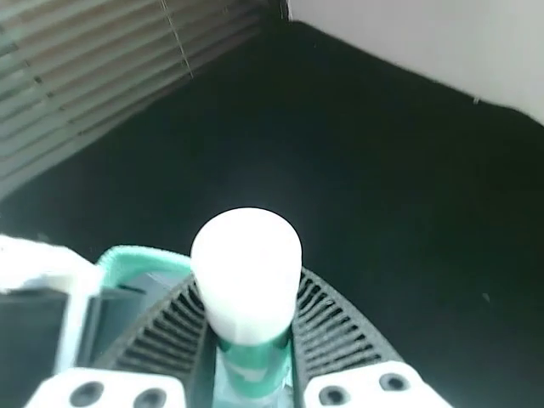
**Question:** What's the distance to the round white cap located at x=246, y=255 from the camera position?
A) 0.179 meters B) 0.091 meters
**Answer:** B

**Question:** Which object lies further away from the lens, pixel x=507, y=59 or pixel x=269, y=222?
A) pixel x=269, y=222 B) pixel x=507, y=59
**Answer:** B

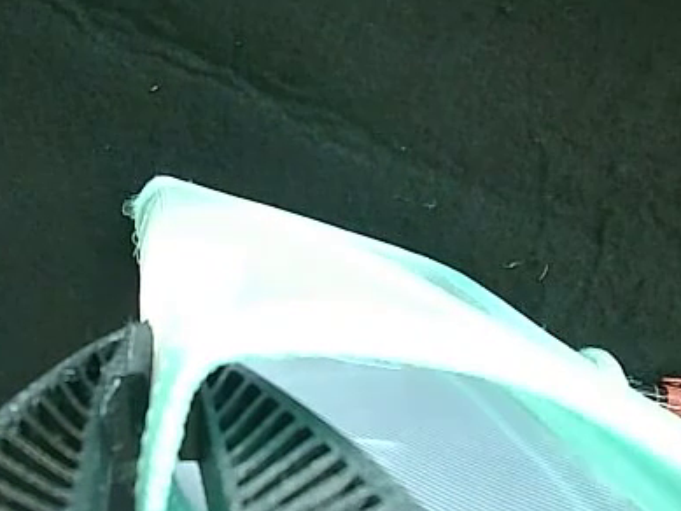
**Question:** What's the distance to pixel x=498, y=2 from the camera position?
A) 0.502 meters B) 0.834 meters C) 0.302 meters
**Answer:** C

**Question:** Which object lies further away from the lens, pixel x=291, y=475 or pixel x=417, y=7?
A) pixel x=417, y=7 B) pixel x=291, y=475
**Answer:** A

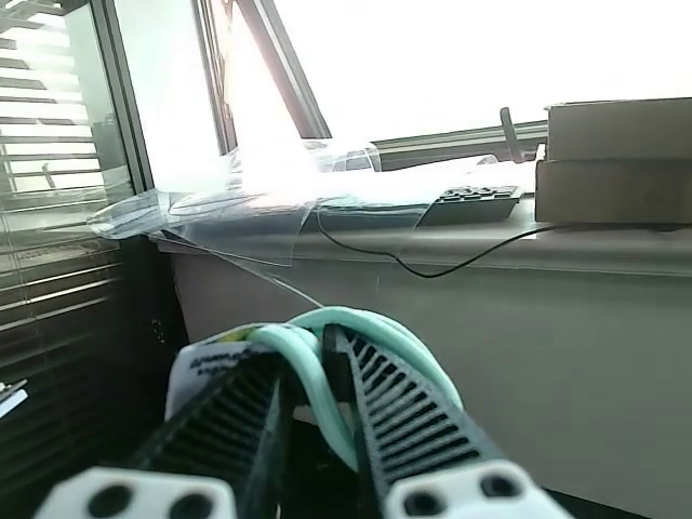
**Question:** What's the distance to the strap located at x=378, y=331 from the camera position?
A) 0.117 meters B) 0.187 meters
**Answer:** A

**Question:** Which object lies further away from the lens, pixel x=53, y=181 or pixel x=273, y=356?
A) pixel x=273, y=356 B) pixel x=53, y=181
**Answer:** B

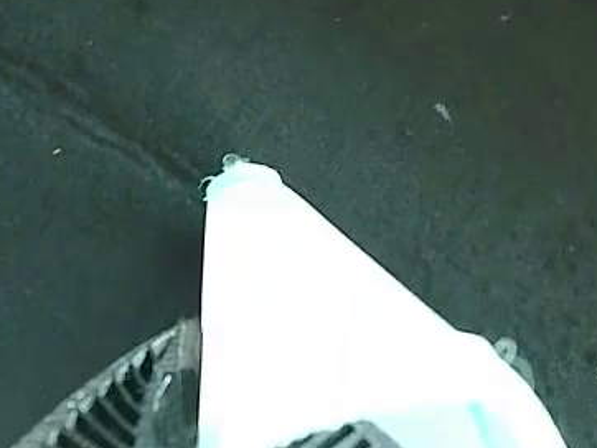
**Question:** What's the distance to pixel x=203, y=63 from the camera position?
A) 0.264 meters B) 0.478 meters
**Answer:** A

